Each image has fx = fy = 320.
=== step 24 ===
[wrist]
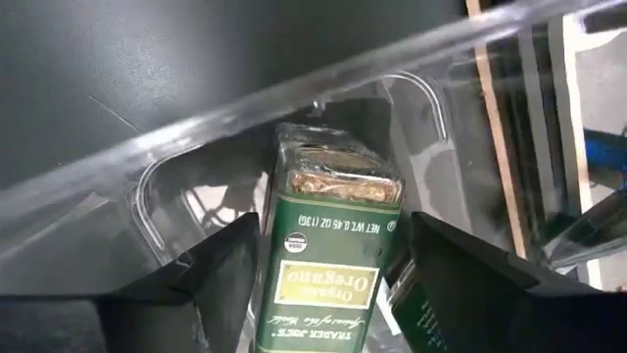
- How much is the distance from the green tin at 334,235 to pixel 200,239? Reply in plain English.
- 84 millimetres or so.
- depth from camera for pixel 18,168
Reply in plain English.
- Roughly 128 millimetres from the viewpoint.
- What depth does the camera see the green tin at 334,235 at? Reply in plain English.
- About 88 millimetres.
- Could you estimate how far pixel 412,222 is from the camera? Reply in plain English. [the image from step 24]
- Close to 104 millimetres.
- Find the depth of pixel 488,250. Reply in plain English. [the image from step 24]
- Around 76 millimetres.
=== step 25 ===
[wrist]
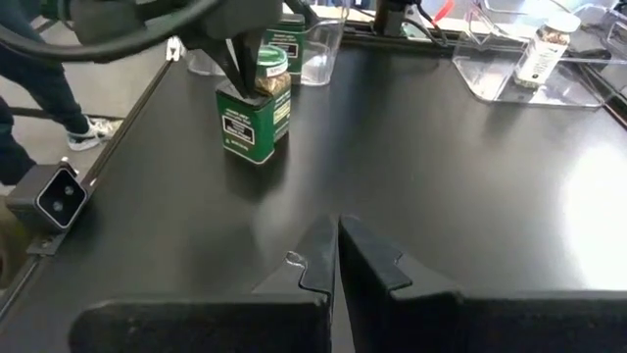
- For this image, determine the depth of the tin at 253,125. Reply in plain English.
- The tin at 253,125 sits about 335 millimetres away.
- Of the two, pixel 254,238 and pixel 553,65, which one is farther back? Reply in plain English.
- Pixel 553,65 is the more distant one.
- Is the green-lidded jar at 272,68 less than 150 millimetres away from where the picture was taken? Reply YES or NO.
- NO.
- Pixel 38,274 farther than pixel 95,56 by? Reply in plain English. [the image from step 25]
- Around 75 millimetres, I think.
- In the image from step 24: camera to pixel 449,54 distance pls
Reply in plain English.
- Estimated at 137 millimetres.
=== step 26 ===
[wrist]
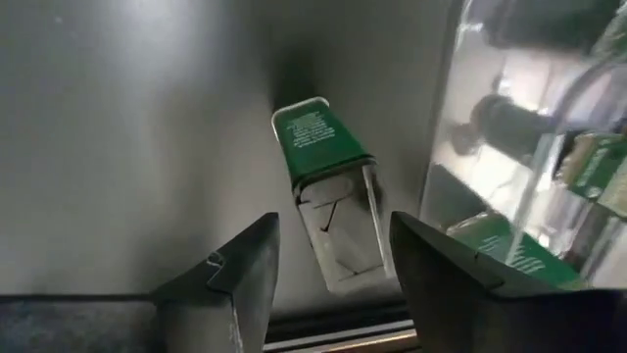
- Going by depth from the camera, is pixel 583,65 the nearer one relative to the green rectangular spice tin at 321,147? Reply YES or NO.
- NO.
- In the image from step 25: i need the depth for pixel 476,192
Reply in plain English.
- Its depth is about 372 millimetres.
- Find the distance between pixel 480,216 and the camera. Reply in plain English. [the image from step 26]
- I'd say 227 millimetres.
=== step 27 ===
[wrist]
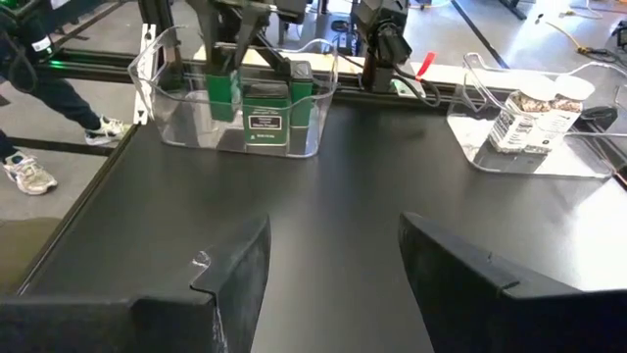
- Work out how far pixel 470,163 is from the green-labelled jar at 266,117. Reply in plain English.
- 303 millimetres or so.
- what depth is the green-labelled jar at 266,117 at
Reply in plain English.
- I'd estimate 414 millimetres.
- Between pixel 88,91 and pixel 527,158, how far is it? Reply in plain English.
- 2275 millimetres
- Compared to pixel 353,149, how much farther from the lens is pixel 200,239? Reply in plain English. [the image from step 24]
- Looks like 37 millimetres.
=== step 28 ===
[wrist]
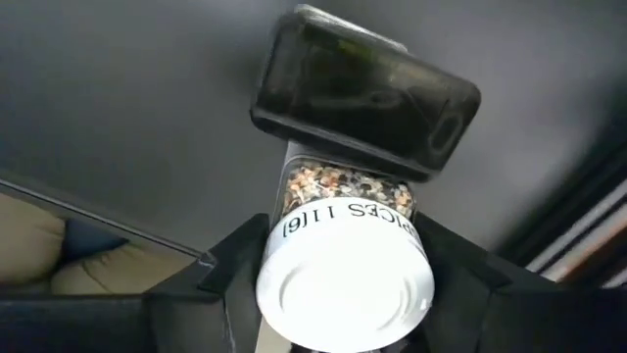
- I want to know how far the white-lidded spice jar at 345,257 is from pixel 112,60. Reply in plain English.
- About 163 millimetres, straight-line.
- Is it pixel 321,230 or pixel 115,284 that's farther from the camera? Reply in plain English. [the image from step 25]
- Pixel 115,284, it's more distant.
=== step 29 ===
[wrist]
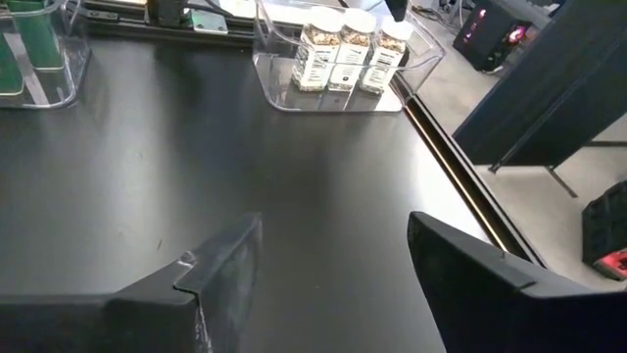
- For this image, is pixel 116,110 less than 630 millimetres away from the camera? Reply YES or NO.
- YES.
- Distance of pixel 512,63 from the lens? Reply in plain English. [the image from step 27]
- Close to 2733 millimetres.
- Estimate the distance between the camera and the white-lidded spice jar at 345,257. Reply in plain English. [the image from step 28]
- 72 millimetres, roughly.
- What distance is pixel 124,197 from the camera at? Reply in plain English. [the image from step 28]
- Roughly 205 millimetres.
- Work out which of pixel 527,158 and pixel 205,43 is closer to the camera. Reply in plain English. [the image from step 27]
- Pixel 205,43, by the look of it.
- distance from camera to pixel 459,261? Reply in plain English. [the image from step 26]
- About 70 millimetres from the camera.
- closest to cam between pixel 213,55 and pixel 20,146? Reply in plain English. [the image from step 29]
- Looks like pixel 20,146.
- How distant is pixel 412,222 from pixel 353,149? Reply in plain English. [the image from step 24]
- It's about 31 millimetres.
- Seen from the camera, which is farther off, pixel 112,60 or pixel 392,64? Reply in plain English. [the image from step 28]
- Pixel 112,60, I'd say.
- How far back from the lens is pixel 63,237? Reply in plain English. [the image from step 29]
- The depth is 257 millimetres.
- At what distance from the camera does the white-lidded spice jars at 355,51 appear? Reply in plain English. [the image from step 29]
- It's about 450 millimetres away.
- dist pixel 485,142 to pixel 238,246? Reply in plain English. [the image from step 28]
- About 157 millimetres.
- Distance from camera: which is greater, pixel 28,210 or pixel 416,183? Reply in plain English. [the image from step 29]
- I think pixel 416,183.
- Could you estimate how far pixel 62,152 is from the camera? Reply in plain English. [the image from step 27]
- It's roughly 1562 millimetres from the lens.
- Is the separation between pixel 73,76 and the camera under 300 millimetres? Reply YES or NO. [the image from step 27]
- NO.
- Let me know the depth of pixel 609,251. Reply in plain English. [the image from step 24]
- Depth: 143 millimetres.
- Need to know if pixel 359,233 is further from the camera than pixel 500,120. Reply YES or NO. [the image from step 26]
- NO.
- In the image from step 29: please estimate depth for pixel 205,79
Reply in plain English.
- Roughly 437 millimetres.
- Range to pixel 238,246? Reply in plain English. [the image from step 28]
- Maybe 78 millimetres.
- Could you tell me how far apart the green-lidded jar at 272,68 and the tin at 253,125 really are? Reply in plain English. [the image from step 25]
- I'd say 61 millimetres.
